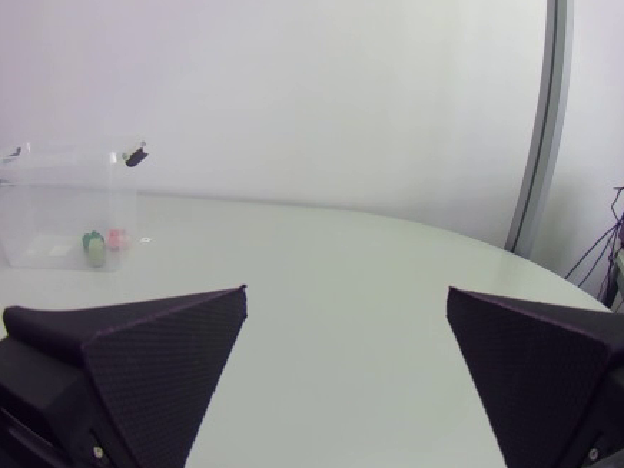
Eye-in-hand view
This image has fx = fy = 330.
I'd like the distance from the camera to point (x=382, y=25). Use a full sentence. Point (x=382, y=25) appears at a camera distance of 0.658 m.
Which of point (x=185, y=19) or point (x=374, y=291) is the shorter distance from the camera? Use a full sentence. Of point (x=185, y=19) and point (x=374, y=291), nearest the camera position is point (x=374, y=291).
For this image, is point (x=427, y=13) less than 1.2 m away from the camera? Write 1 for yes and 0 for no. 1
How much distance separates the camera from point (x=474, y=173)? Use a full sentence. Point (x=474, y=173) sits 0.819 m from the camera.
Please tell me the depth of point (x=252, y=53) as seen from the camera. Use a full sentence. The picture puts point (x=252, y=53) at a depth of 0.674 m.
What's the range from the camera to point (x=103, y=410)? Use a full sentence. The range from the camera to point (x=103, y=410) is 0.043 m.
